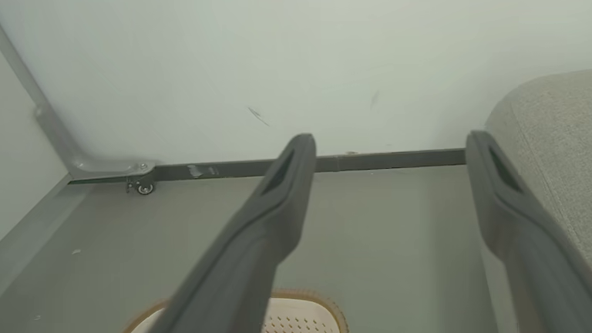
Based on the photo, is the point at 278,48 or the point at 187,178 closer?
the point at 278,48

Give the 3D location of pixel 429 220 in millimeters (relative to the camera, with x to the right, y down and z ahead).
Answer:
(281, 115, 765)

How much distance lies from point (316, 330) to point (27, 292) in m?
0.666

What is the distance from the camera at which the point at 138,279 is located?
84.2 cm

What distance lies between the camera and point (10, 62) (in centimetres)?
93.8

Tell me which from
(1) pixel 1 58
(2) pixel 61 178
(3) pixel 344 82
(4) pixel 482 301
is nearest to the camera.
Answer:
(4) pixel 482 301

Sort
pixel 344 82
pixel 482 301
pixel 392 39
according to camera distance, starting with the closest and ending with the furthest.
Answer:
pixel 482 301 → pixel 392 39 → pixel 344 82

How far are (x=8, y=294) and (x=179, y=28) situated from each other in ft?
2.164

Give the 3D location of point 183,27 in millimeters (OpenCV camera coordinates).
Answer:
(-221, -281, 806)

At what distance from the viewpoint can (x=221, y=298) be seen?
7.0 centimetres

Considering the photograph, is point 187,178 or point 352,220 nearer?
point 352,220

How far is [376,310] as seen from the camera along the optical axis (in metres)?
0.651

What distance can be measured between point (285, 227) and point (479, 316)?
628 millimetres

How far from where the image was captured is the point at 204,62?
847mm

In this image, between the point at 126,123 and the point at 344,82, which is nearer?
the point at 344,82

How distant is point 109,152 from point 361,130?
2.166ft

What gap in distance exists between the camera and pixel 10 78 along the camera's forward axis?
0.937 m

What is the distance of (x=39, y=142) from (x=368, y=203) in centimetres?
78.0

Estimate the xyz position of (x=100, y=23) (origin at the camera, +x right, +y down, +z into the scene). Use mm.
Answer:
(-394, -294, 847)

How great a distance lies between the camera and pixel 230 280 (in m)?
0.073

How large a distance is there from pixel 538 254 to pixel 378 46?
0.721 metres

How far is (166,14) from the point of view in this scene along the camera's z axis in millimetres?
798

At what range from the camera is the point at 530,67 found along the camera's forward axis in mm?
670
